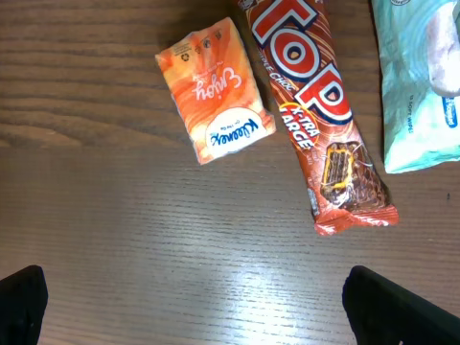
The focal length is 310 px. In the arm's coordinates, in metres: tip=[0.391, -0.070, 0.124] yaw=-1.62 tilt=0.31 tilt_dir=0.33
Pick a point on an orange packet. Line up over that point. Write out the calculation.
Orange packet: at (205, 67)
Spot straight below the gripper: (214, 189)
Gap right in the image ≈ -0.005 m
Gap up in the image ≈ 0.080 m
Image right, in the arm's axes = (cos(yaw), sin(yaw)) = (cos(-1.62), sin(-1.62)) = (-0.049, -0.999)
Image up, in the arm's axes = (-sin(yaw), cos(yaw)) = (0.999, -0.049)
Move = gap right × image right + gap up × image up = -0.005 × (-0.049, -0.999) + 0.080 × (0.999, -0.049) = (0.080, 0.001) m
Goal = tip + move = (0.391, -0.070) + (0.080, 0.001) = (0.471, -0.069) m
Length of the move = √(0.080² + 0.001²) = 0.080 m
Lined up already (within 0.02 m)? 0.080 ≥ 0.02, so no
